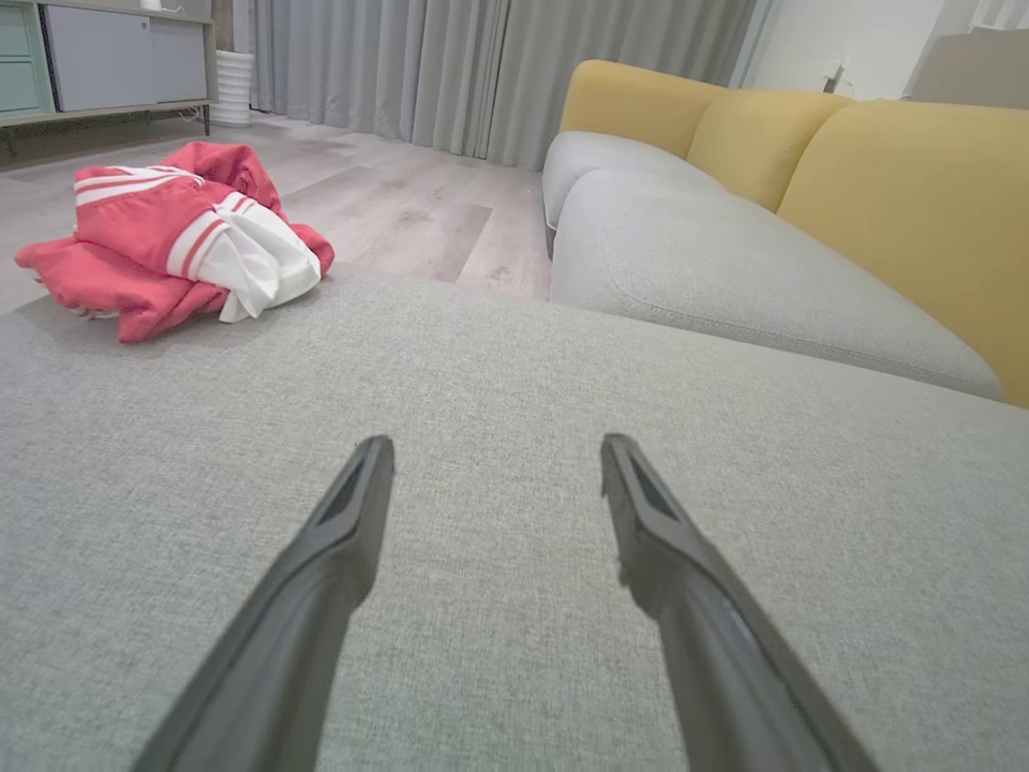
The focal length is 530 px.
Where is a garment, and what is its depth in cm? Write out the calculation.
Location: (187, 245)
Edge pixels: (39, 275), (282, 215)
Size in the image = sqrt((282 - 39)^2 + (275 - 215)^2) = 250 px
True size ≈ 14.7 cm
Depth = focal length * true size / size in the image = 530 * 14.7 / 250 = 31.2 cm
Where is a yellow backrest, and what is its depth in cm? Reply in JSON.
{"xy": [1001, 207], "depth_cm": 77.4}
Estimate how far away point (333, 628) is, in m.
0.074
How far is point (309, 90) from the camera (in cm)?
336.5
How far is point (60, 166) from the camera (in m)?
1.722
